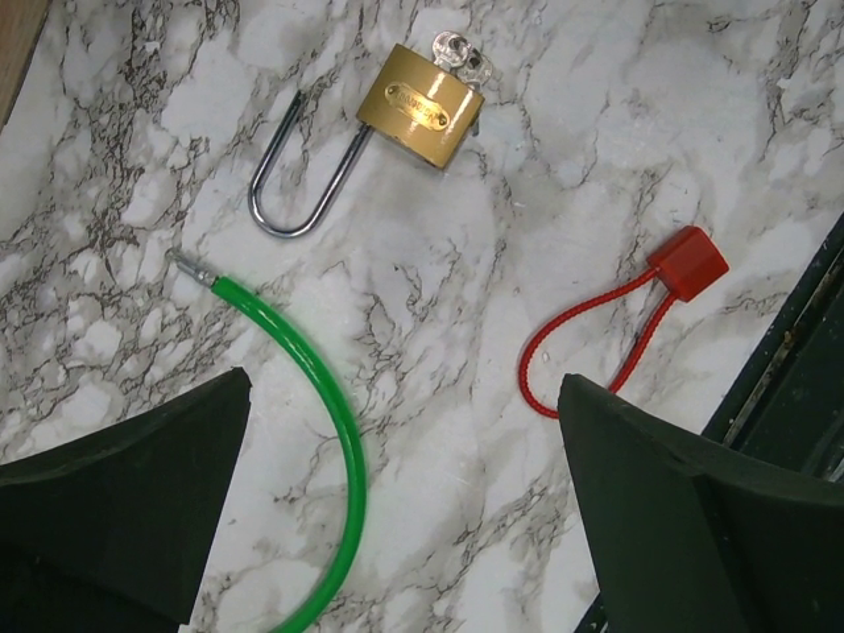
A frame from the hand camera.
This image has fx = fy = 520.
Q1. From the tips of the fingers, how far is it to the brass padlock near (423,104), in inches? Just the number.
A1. 7.3

